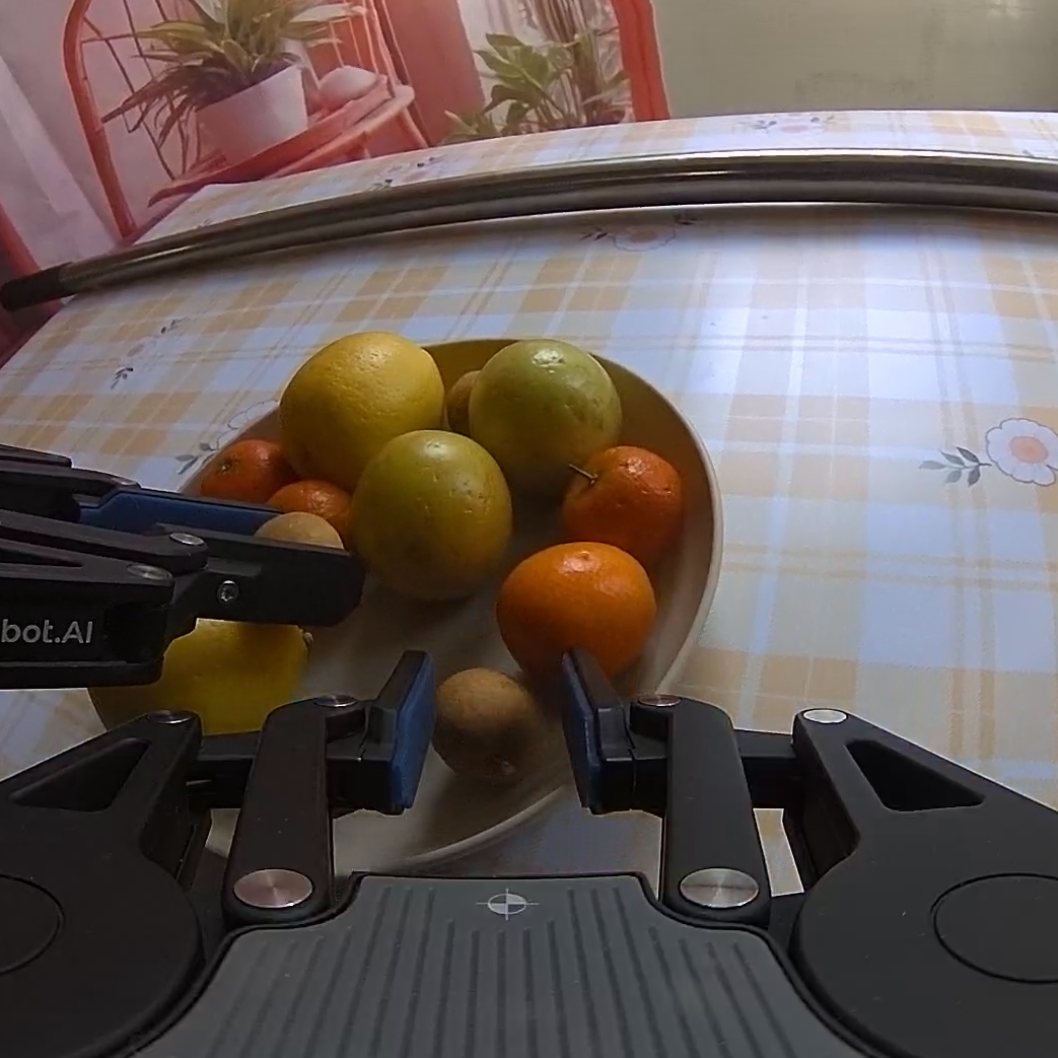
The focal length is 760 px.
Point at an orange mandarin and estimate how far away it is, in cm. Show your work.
Pixel: (577, 607)
Edge pixels: (495, 607), (656, 612)
Span in the image = √((656 - 495)² + (612 - 607)²) = 161 px
Actual span ≈ 4.0 cm
Distance from the camera = focal length · actual span / span in the image = 760 · 4.0 / 161 = 18.9 cm
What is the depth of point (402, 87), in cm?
88.9
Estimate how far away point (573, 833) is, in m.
0.149
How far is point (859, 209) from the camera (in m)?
0.322
